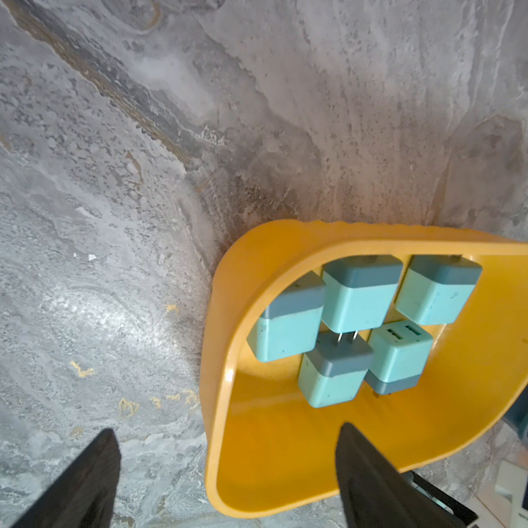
- Teleop question: on the wrist feed, do I drive up or down to aim at the yellow bin at column 271, row 437?
[a] down [b] up
- a
- gripper to the teal plug at column 400, row 342: go left or go right?
[a] right [b] left
- a
- How far forward, along the gripper's axis, is the yellow bin at column 271, row 437 from the tips of the jaws?
[a] 7 cm [b] 11 cm
- a
- Tell me the gap between the fingertips and the blue box at column 283, row 334.
[a] 5 cm [b] 8 cm [c] 13 cm [d] 3 cm
- b
- Tool tip moves 5 cm along its heading. Still short of the teal plug at column 400, row 342 afterwards?
[a] Yes [b] No
- a
